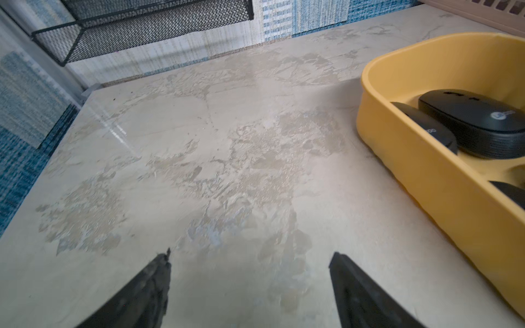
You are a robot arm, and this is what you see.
end effector advance needed to reach the yellow rectangular plastic bin near column 454, row 60: 17cm
the yellow rectangular plastic bin near column 454, row 60 lateral position vs fingertips: right by 23cm
distance, fingertips to the black mice near column 434, row 128: 20cm
